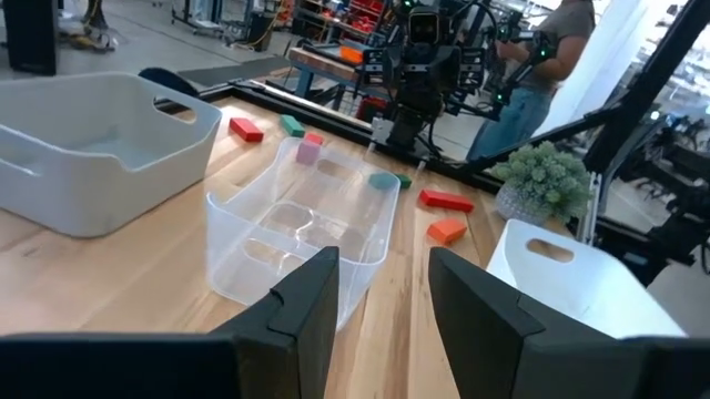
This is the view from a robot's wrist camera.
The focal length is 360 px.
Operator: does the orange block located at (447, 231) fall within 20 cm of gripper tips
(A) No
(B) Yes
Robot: A
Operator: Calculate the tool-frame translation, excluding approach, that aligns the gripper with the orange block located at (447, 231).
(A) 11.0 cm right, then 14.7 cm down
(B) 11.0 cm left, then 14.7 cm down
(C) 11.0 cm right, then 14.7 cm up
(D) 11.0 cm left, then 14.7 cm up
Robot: A
